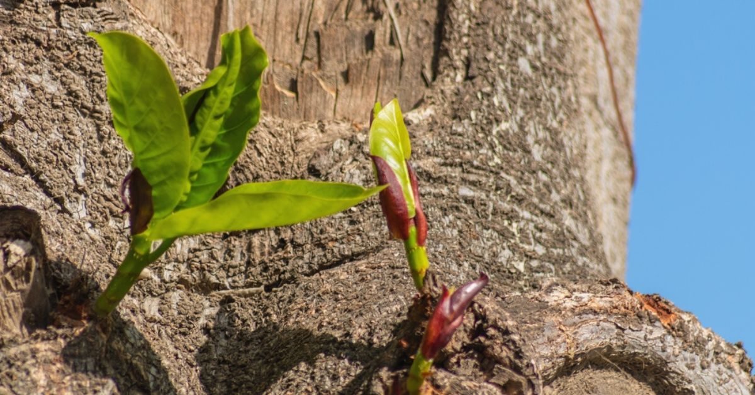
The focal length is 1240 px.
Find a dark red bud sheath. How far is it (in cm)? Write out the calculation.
Pixel: (418, 209)
Opposite edges: (408, 161), (423, 245)
Size in pixels = sqrt((423 - 408)**2 + (245 - 161)**2) = 85 px
True size ~ 2.2 cm
Distance from the camera = focal length * true size / size in pixels = 1240 * 2.2 / 85 = 32.1 cm
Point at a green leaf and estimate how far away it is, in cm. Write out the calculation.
Pixel: (263, 207)
Opposite edges: (147, 229), (382, 187)
Size in pixels = sqrt((382 - 147)**2 + (229 - 187)**2) = 239 px
True size ~ 5.7 cm
Distance from the camera = focal length * true size / size in pixels = 1240 * 5.7 / 239 = 29.6 cm
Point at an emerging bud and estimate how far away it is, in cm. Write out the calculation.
Pixel: (396, 173)
Opposite edges: (379, 104), (416, 244)
Size in pixels = sqrt((416 - 379)**2 + (244 - 104)**2) = 145 px
True size ~ 3.8 cm
Distance from the camera = focal length * true size / size in pixels = 1240 * 3.8 / 145 = 32.5 cm
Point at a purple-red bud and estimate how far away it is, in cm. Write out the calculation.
Pixel: (399, 202)
Opposite edges: (379, 156), (418, 244)
Size in pixels = sqrt((418 - 379)**2 + (244 - 156)**2) = 96 px
True size ~ 2.5 cm
Distance from the camera = focal length * true size / size in pixels = 1240 * 2.5 / 96 = 32.3 cm
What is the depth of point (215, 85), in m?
0.32
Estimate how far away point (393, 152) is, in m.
0.32
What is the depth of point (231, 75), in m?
0.32
